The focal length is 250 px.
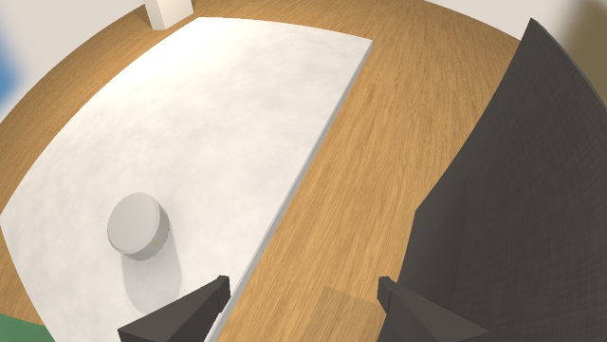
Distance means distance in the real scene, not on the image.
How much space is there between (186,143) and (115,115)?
0.232 meters

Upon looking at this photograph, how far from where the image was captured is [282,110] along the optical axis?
412 millimetres

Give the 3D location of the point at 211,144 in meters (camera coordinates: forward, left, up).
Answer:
(0.371, 0.142, 0.040)

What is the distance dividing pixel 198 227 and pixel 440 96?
5.909 ft

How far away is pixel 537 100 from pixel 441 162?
0.982 metres

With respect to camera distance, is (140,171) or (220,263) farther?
(140,171)

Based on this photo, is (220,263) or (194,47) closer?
(220,263)

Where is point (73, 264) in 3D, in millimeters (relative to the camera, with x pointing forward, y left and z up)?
(247, 339, -138)

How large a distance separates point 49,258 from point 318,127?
50.1cm

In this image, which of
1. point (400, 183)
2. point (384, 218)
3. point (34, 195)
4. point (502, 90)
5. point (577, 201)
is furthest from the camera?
point (400, 183)

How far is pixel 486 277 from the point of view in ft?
1.105

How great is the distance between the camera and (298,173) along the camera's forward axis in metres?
0.340

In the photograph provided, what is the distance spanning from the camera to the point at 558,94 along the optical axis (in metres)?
0.246

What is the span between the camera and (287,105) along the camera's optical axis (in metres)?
0.419

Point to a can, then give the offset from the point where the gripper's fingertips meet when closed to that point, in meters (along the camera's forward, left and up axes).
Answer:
(137, 226), offset (0.096, 0.198, 0.014)

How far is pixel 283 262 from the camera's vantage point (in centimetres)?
95.5

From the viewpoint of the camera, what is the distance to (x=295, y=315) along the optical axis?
2.734 ft

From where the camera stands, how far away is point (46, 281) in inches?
8.74
